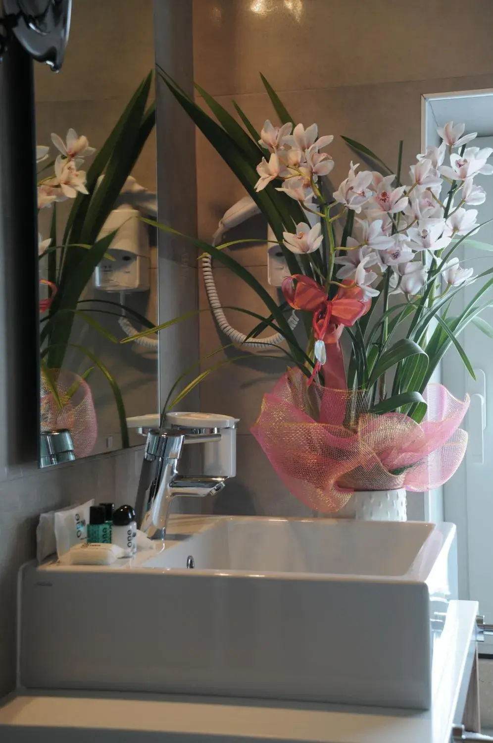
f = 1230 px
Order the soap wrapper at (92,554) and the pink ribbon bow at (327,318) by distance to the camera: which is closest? the soap wrapper
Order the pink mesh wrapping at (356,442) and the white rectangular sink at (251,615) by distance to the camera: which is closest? the white rectangular sink
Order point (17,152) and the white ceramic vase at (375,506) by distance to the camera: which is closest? point (17,152)
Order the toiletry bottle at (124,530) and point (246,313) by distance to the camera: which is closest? the toiletry bottle at (124,530)
